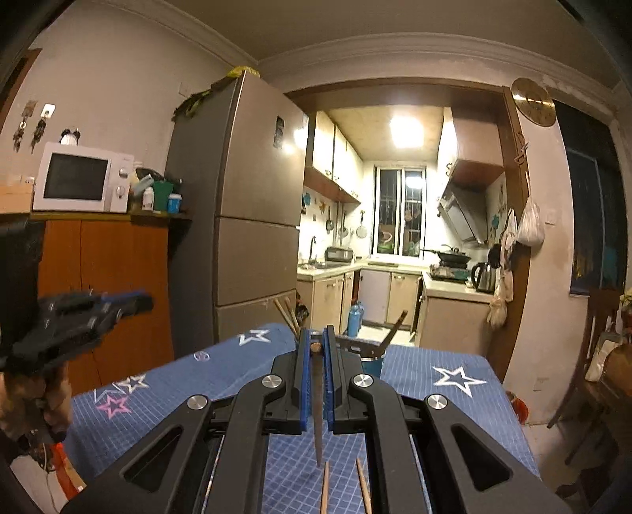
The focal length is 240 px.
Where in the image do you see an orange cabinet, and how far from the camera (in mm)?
[106,285], 649 mm

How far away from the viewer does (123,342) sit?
2.333 ft

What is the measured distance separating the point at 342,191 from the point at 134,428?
9.325 feet

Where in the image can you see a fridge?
[252,220]

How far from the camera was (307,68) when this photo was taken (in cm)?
136.3

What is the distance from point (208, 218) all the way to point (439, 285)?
5.070 ft

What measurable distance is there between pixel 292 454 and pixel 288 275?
1.039m

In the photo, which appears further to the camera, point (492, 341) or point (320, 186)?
point (320, 186)

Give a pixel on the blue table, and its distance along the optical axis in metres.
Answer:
(435, 379), 0.492 metres

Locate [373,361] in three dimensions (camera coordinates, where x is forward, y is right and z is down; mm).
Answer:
(337, 87, 137)

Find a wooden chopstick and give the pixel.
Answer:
(316, 418)

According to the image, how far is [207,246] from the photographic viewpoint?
90.2 cm

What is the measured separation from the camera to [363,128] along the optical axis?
7.657ft

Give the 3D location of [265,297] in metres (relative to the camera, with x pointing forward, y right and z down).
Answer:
(1.130, -0.231, 0.129)

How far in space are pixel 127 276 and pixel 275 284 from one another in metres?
0.702

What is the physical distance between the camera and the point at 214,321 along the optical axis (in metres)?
0.909

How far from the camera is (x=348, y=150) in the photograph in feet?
8.782

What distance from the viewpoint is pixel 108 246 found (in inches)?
25.36

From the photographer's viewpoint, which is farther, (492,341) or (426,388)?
(492,341)

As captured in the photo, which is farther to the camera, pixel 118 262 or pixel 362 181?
pixel 362 181

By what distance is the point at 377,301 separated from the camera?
300.3 centimetres
